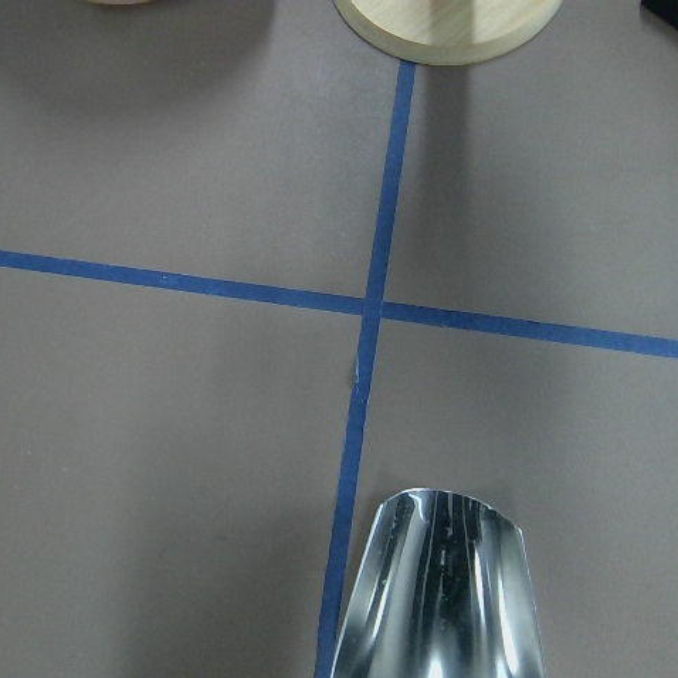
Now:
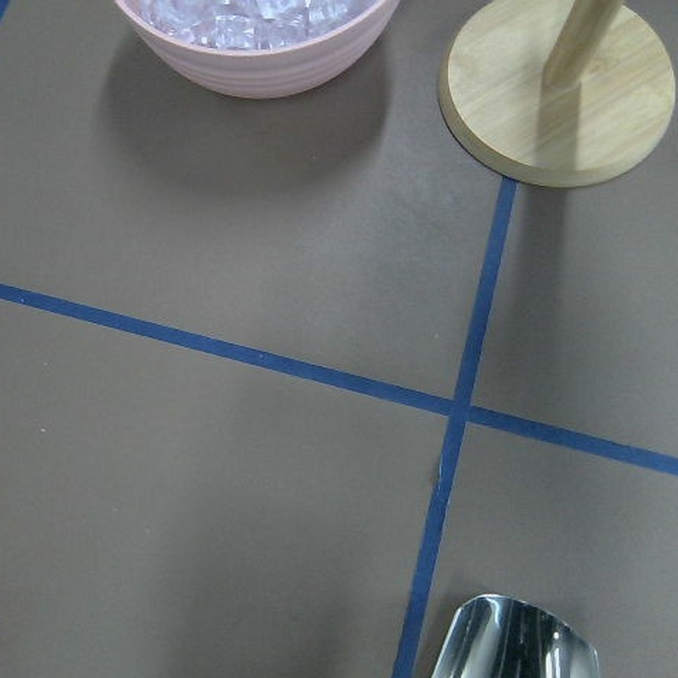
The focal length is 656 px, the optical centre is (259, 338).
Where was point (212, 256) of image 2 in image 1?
[104, 179]
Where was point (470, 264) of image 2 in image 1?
[372, 156]
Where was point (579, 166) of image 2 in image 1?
[477, 39]
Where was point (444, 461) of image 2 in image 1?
[361, 362]
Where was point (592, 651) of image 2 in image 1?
[518, 531]
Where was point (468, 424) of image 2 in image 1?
[382, 321]
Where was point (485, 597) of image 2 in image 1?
[408, 493]
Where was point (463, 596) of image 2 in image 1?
[385, 494]
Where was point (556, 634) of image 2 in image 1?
[482, 521]
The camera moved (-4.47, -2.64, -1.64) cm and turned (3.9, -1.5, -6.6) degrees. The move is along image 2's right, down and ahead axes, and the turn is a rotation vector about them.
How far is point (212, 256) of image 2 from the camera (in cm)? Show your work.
Same point in image 1: (104, 179)
Lens distortion: small
Corrected for the turn = (104, 179) rotated by (-3.9, 1.5, 6.6) degrees = (140, 211)
Disparity in x = 140 - 212 = -72 px
Pixels from centre = 140 - 259 = -119 px
Depth = (focal length * move right - pixels from centre * move ahead) / disparity = (656 * (-4.47) - (-119) * (-1.64)) / (-72) = (-2932.32 - 195.16) / (-72) = -3127.48 / (-72) = 43.4 cm
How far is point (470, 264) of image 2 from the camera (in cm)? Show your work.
Same point in image 1: (372, 156)
Lens distortion: small
Corrected for the turn = (372, 156) rotated by (-3.9, 1.5, 6.6) degrees = (405, 217)
Disparity in x = 405 - 470 = -65 px
Pixels from centre = 405 - 259 = 146 px
Depth = (focal length * move right - pixels from centre * move ahead) / disparity = (656 * (-4.47) - 146 * (-1.64)) / (-65) = (-2932.32 - (-239.44)) / (-65) = -2692.88 / (-65) = 41.4 cm
